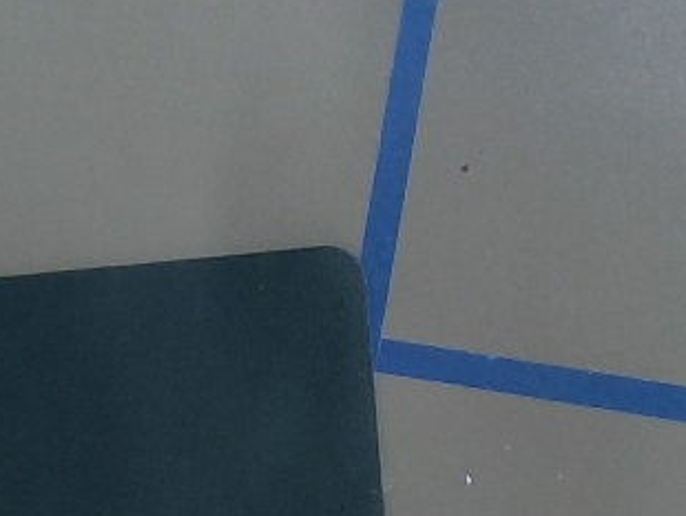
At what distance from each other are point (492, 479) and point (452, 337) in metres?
0.042

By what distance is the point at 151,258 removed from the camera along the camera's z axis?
31.2cm

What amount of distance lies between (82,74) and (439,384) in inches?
5.60

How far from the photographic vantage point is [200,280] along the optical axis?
30.6 centimetres

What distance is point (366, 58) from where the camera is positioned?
306 millimetres

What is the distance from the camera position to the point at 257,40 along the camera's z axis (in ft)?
1.028

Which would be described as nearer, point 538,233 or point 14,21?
point 538,233

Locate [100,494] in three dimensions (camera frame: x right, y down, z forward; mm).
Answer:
(-71, 70, 305)

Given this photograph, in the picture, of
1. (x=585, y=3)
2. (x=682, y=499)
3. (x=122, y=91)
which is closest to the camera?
(x=682, y=499)

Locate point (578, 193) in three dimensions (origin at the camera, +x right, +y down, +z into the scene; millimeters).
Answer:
(67, -18, 289)

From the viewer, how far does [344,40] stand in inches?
12.13

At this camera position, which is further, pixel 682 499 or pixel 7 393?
pixel 7 393

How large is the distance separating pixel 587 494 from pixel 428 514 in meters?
0.046

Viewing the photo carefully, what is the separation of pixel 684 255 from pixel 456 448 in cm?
8.5

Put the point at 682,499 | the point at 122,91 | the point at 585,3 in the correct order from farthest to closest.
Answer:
the point at 122,91
the point at 585,3
the point at 682,499

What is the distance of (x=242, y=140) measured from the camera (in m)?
0.311

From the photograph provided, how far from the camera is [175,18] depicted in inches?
12.57

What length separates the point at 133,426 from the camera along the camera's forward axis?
1.001ft

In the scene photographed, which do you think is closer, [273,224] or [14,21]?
[273,224]

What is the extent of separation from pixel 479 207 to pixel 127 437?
0.405 feet

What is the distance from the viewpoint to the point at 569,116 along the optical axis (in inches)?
11.50

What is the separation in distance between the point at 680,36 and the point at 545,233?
0.067 meters

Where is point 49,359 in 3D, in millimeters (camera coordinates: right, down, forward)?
(-87, 31, 313)
